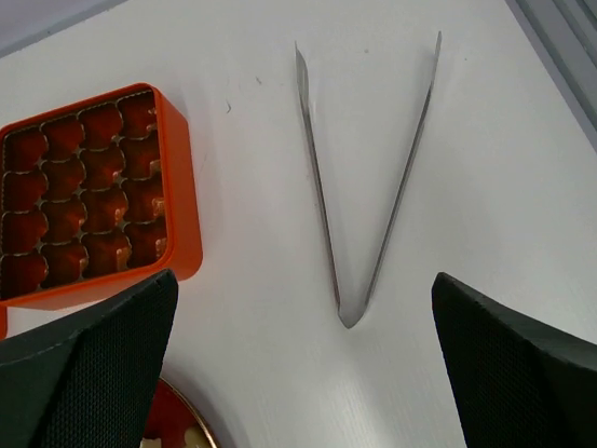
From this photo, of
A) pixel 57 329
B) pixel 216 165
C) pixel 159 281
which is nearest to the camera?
pixel 57 329

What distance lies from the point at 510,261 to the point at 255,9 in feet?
1.221

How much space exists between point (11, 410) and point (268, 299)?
309mm

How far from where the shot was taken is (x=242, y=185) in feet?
1.351

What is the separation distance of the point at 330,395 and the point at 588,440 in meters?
0.296

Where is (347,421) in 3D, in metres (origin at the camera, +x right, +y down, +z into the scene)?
(0.039, 0.158, 0.332)

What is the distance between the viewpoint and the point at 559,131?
359mm

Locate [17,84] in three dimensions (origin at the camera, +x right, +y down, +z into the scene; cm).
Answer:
(-34.1, -16.9, 52.2)

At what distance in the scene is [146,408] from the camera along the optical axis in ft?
0.405

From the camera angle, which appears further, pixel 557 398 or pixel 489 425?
pixel 489 425

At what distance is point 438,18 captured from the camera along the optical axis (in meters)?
0.416

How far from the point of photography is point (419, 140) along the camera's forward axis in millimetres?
384

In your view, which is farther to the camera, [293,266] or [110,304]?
[293,266]

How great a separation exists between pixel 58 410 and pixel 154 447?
1.042ft

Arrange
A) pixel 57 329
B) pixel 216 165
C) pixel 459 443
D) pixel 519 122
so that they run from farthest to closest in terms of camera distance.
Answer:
pixel 216 165, pixel 519 122, pixel 459 443, pixel 57 329

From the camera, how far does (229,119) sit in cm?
43.7

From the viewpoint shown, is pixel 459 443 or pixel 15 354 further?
pixel 459 443

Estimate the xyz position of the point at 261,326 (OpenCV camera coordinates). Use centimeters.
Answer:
(-3.2, 9.0, 37.0)

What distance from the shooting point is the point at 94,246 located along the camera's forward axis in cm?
38.1

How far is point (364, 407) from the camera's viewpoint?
332 millimetres

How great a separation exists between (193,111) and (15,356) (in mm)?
404

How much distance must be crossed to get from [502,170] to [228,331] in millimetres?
278

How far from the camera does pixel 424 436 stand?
317mm
